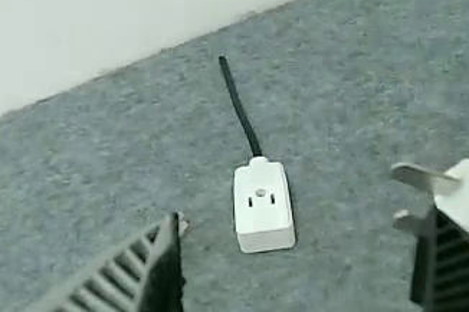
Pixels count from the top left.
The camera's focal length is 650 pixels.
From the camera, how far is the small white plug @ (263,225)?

33.3 centimeters

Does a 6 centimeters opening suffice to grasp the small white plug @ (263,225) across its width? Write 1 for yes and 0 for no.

1

